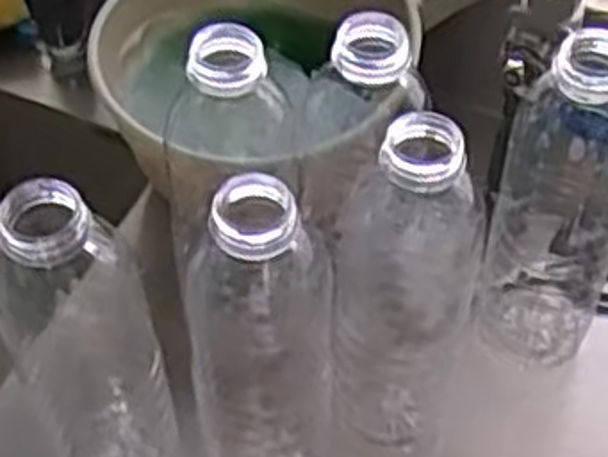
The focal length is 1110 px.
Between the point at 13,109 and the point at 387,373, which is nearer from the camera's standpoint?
the point at 387,373

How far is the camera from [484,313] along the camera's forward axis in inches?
23.77

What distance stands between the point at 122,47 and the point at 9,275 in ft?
0.84

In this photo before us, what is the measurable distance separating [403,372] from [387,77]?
174mm

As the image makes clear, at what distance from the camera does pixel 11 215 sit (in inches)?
16.05

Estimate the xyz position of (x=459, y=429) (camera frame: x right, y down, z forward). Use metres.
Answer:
(0.081, 0.105, 0.575)

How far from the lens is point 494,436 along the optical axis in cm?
57.7

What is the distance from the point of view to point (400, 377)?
1.876 ft

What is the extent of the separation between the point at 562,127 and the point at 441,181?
0.276 ft

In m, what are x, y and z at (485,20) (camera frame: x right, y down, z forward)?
(0.105, -0.119, 0.635)

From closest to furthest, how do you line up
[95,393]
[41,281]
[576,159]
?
[41,281], [576,159], [95,393]

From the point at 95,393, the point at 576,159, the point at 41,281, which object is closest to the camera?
the point at 41,281

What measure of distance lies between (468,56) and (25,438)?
1.056 feet

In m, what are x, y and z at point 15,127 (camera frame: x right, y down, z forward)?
(-0.184, -0.064, 0.713)

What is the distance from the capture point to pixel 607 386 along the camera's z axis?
2.109 feet

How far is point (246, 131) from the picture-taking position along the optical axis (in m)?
0.47

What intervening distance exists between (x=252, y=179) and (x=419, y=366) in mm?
204

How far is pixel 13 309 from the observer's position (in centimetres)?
42.3

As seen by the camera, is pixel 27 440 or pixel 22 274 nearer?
pixel 22 274

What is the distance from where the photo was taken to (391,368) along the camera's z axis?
571 millimetres

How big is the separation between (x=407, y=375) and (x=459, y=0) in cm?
21.4

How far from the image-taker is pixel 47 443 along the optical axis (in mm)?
556
